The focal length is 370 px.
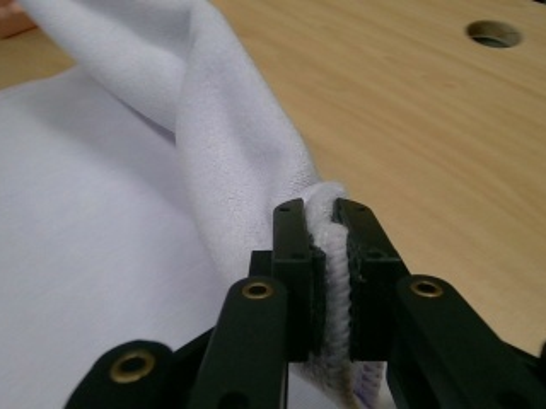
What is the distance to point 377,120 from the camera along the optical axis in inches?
10.76

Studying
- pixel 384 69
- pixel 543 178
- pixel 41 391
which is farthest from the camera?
pixel 384 69

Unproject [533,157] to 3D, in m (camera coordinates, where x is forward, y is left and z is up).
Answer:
(0.244, -0.177, 0.032)

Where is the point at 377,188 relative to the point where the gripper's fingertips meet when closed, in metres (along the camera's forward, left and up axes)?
(0.125, -0.054, 0.017)

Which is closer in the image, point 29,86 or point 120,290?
point 120,290

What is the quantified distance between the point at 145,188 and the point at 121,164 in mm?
30

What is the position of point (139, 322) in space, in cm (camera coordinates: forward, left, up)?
(19.6, 7.0, -6.2)

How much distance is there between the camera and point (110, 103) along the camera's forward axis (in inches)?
11.95

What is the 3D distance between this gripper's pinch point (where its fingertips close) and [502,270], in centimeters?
14.6

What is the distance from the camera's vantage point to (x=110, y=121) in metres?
0.289

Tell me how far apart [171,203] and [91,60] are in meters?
0.100

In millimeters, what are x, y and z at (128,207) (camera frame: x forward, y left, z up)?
(241, 92, -2)

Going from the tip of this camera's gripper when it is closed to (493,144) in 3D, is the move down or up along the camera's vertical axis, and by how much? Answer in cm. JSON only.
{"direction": "up", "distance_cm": 4.9}

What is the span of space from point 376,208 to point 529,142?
12.8cm

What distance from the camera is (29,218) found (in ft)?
0.785

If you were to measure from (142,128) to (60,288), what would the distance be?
0.129 m

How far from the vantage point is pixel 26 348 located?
0.628 ft

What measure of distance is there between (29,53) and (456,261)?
403mm

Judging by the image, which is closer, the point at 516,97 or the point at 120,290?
the point at 120,290

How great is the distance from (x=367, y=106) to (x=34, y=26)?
346 mm

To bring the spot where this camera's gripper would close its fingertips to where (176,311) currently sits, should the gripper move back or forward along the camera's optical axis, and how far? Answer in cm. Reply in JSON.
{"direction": "forward", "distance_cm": 8.7}

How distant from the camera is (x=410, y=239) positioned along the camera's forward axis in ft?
0.700

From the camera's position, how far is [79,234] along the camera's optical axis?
231 mm

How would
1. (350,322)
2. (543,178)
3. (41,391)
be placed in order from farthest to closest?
1. (543,178)
2. (41,391)
3. (350,322)

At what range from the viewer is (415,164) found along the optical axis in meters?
0.246

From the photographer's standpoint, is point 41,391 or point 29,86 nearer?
point 41,391

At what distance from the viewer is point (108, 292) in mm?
208
